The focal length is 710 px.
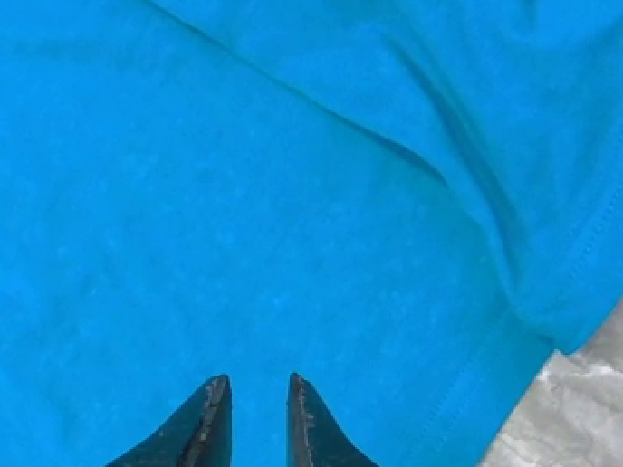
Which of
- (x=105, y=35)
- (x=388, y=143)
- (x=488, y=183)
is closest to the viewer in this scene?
(x=488, y=183)

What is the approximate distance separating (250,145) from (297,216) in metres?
0.030

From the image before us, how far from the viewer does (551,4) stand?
220mm

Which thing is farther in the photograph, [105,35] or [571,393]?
[105,35]

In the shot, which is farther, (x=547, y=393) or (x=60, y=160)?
(x=60, y=160)

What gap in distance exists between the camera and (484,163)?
22.2cm

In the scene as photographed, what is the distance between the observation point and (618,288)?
213 millimetres

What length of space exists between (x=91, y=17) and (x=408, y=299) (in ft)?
0.500

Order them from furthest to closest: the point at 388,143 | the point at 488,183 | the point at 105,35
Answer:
1. the point at 105,35
2. the point at 388,143
3. the point at 488,183

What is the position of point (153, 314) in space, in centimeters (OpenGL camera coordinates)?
(-5.9, -3.0, -26.1)

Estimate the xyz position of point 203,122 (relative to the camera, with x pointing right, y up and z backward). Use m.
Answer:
(-0.038, 0.039, -0.255)

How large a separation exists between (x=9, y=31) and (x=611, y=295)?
23.1cm

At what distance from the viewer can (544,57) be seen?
0.219 m

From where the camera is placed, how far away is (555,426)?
231mm

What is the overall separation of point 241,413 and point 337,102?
0.373 ft

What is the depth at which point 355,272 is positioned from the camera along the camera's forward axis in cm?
24.4

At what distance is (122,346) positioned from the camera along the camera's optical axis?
264 millimetres

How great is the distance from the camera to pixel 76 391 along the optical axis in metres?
0.269

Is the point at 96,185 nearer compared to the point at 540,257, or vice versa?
the point at 540,257

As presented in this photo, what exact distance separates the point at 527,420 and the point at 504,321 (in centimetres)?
3.5

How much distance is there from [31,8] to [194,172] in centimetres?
8.9

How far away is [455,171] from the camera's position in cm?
21.4

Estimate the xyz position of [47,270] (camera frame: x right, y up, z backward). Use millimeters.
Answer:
(-102, -14, -271)
